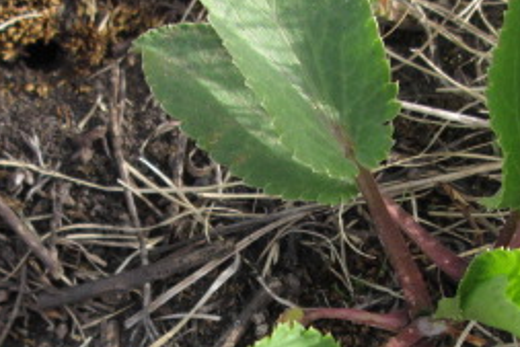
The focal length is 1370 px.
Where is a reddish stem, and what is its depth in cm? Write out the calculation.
Pixel: (395, 245)
Edge pixels: (360, 169), (424, 311)
Apparent size = sqrt((424 - 360)**2 + (311 - 169)**2) = 156 px
True size ~ 2.7 cm
Depth = focal length * true size / apparent size = 1370 * 2.7 / 156 = 23.7 cm
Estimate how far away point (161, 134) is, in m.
0.26
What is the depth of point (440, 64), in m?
0.26
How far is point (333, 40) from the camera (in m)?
0.22
